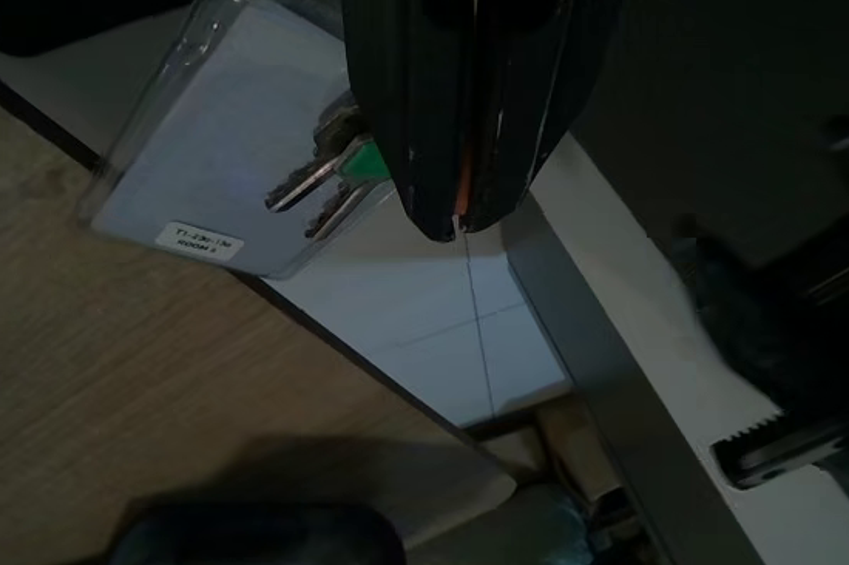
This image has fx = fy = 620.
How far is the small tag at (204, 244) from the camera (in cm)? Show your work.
Physical size ≈ 2.1 cm
Edge pixels: (161, 232), (237, 253)
Size in pixels = sqrt((237 - 161)^2 + (253 - 232)^2) = 79 px
Distance = focal length * physical size / size in pixels = 620 * 2.1 / 79 = 16.5 cm
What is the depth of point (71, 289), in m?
0.18
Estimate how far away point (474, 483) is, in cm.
37.0
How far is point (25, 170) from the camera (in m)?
0.15
